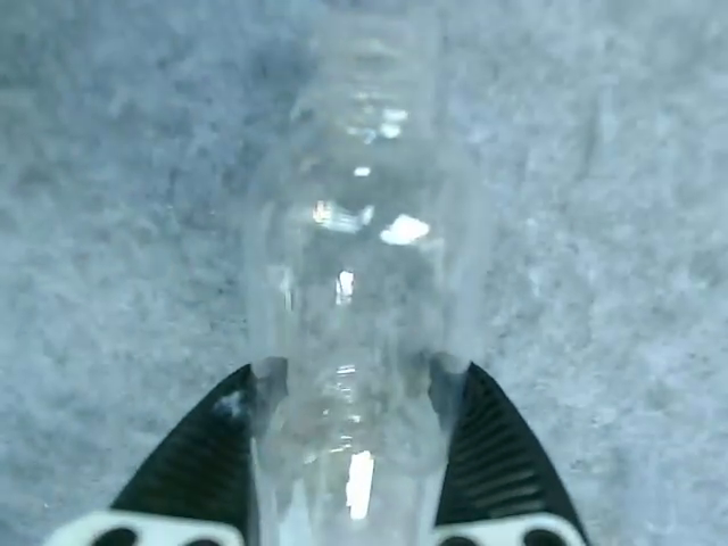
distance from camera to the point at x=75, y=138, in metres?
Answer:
Approx. 0.104 metres.
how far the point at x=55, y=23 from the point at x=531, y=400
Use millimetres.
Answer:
Approx. 129 millimetres.
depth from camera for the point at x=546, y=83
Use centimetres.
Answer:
Approx. 9.4 centimetres.
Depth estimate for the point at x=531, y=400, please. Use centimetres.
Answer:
Approx. 12.7 centimetres.
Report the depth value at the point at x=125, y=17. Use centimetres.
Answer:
Approx. 9.4 centimetres.
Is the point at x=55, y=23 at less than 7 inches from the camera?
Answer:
Yes.
